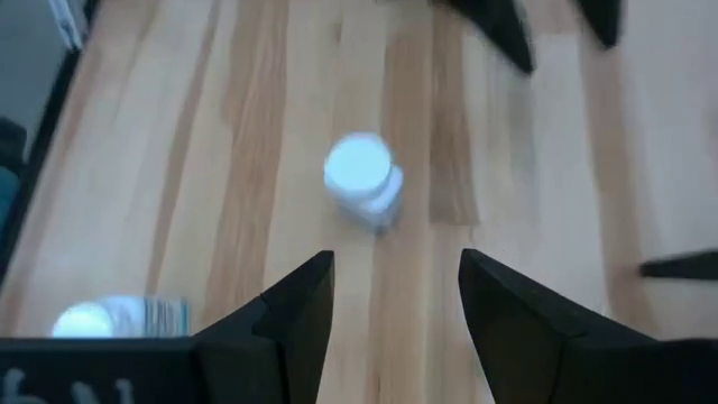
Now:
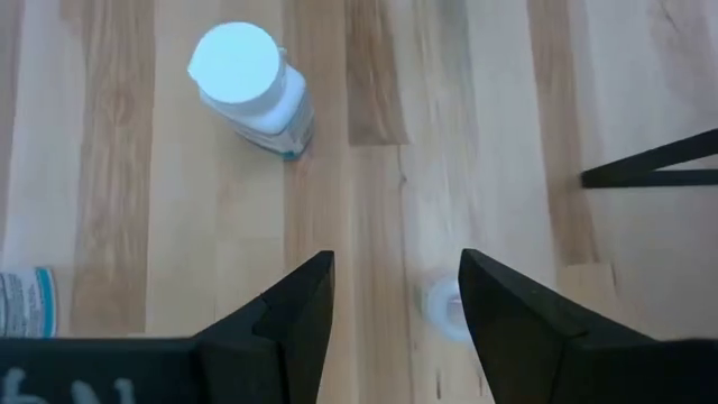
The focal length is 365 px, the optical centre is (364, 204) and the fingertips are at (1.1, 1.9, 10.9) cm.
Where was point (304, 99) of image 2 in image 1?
[400, 189]
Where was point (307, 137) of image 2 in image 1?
[396, 214]
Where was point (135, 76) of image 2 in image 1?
[266, 159]
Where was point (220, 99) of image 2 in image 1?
[343, 187]
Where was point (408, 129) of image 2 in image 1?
[480, 213]
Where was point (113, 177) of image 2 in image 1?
[241, 234]
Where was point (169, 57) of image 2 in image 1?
[294, 150]
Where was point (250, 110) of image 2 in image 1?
[362, 196]
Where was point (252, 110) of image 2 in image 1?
[364, 196]
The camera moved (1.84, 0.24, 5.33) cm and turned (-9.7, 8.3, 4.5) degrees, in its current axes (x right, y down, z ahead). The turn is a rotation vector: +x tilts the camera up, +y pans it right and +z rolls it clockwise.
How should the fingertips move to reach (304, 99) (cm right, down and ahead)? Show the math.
Match in image 1: (400, 189)
Lens distortion: small
With the camera's turn undone = (400, 189) rotated by (9.7, -8.3, -4.5) degrees = (343, 125)
Parallax in x = 343 - 304 = 39 px
Pixels from centre = 343 - 364 = -21 px
Depth = (focal length * move right - pixels from centre * move ahead) / parallax = (365 * 1.84 - (-21) * 5.33) / 39 = (671.6 - (-111.93)) / 39 = 783.53 / 39 = 20.1 cm
Right of the camera = (x - centre x) * depth / focal length = (304 - 364) * 20.1 / 365 = -3.3 cm
Down from the camera = (y - centre y) * depth / focal length = (99 - 204) * 20.1 / 365 = -5.8 cm
From the fingertips = (right, down, depth) - fingertips = (-3.3, -5.8, 20.1) - (1.1, 1.9, 10.9) = (-4.4, -7.7, 9.2) cm
Between the fingers? no
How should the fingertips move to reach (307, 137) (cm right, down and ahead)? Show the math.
Match in image 1: (396, 214)
Lens distortion: small
With the camera's turn undone = (396, 214) rotated by (9.7, -8.3, -4.5) degrees = (341, 151)
Parallax in x = 341 - 307 = 34 px
Pixels from centre = 341 - 364 = -23 px
Depth = (focal length * move right - pixels from centre * move ahead) / parallax = (365 * 1.84 - (-23) * 5.33) / 34 = (671.6 - (-122.59)) / 34 = 794.19 / 34 = 23.4 cm
Right of the camera = (x - centre x) * depth / focal length = (307 - 364) * 23.4 / 365 = -3.7 cm
Down from the camera = (y - centre y) * depth / focal length = (137 - 204) * 23.4 / 365 = -4.3 cm
From the fingertips = (right, down, depth) - fingertips = (-3.7, -4.3, 23.4) - (1.1, 1.9, 10.9) = (-4.8, -6.2, 12.5) cm
Between the fingers? no
